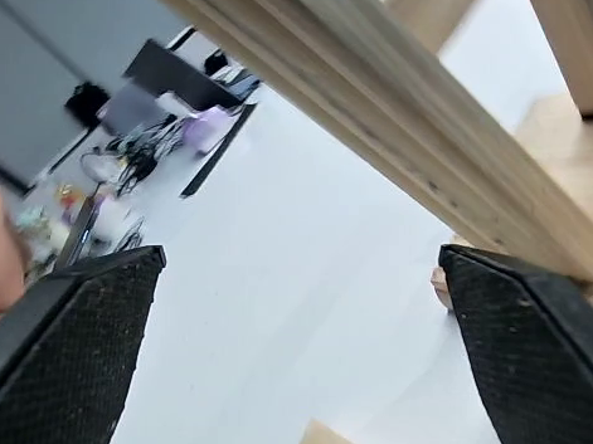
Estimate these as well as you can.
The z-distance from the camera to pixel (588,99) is 7.5 inches.
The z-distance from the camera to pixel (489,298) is 3.0 inches.
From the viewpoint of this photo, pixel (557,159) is 7.5 inches away.
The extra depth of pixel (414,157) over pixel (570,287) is 1.8 inches.
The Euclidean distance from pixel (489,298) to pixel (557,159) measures 6.0 inches.
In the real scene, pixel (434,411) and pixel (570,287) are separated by 5.2 inches, point to point.
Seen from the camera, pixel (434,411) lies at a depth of 6.8 inches.
